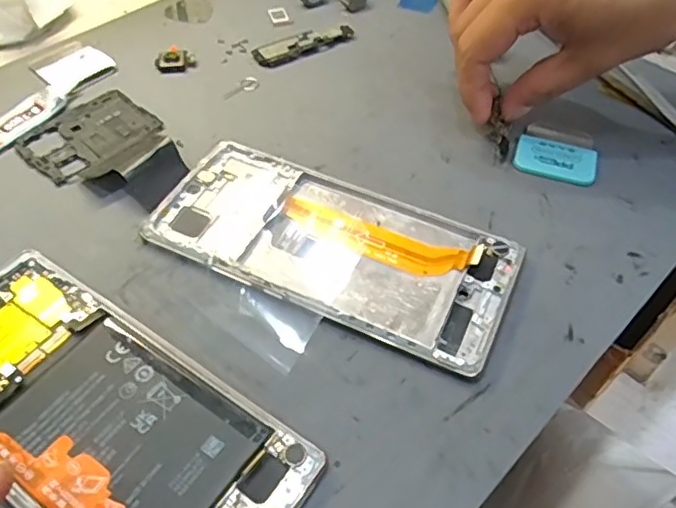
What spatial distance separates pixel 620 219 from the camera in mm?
281

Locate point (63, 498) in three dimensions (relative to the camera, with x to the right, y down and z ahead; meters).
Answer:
(-0.089, 0.079, 0.191)

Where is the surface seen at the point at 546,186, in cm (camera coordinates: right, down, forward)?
(10.4, -3.4, 29.4)

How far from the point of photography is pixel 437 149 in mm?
310

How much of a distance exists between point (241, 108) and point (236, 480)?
207 mm

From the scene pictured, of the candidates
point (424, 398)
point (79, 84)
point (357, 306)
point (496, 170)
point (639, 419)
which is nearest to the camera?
point (424, 398)

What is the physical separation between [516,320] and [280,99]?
18.3 cm

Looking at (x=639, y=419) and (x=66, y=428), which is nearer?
(x=66, y=428)

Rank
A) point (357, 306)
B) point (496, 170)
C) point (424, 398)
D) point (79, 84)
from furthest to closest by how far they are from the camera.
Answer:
point (79, 84), point (496, 170), point (357, 306), point (424, 398)

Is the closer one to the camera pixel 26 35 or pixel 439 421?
pixel 439 421

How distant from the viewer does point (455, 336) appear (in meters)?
0.236

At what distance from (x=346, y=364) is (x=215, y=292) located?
2.53 inches

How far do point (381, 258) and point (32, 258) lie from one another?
0.151 m

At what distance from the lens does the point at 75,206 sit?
11.03 inches

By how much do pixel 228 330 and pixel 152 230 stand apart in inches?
2.47

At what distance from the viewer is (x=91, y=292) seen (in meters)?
0.244

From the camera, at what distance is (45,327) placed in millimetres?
232

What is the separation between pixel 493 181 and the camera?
0.298 meters

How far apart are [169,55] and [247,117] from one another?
71mm

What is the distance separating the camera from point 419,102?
0.332m

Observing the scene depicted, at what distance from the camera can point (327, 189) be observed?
0.286 meters

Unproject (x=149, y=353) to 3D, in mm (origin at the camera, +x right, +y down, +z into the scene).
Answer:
(-72, 38, 225)
